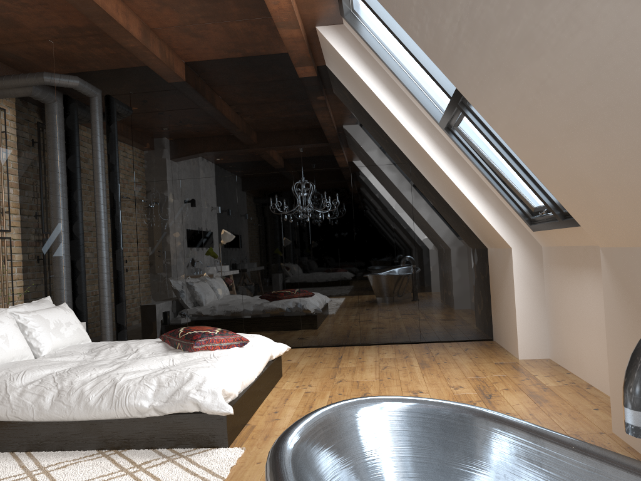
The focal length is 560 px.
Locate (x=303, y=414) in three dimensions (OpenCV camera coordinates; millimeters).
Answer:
(-114, 1146, 3661)

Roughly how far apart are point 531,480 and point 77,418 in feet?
8.57

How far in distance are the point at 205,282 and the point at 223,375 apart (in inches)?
123

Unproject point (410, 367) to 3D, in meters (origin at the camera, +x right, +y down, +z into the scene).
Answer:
(0.79, 1.12, 4.89)

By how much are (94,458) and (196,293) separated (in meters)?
3.44

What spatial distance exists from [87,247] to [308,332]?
9.19 feet

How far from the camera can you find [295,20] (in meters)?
4.78

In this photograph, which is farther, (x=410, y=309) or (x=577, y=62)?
(x=410, y=309)

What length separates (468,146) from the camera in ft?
15.6

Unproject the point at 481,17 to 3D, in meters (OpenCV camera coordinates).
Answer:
(0.65, -0.90, 2.23)

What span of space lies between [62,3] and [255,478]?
4361 millimetres

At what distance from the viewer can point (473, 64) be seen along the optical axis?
2.66m

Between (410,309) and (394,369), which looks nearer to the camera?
(394,369)

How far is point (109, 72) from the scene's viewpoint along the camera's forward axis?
21.5ft

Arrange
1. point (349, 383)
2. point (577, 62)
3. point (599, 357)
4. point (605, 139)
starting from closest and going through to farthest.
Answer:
point (577, 62)
point (605, 139)
point (599, 357)
point (349, 383)

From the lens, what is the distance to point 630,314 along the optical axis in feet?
8.86

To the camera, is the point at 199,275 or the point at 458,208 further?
the point at 199,275

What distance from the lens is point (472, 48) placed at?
2535 mm

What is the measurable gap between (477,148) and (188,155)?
11.0 ft

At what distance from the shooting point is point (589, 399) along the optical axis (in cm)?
362

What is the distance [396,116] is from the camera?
5127 mm

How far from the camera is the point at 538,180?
12.8 feet

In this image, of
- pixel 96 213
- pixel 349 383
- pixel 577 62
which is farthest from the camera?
pixel 96 213
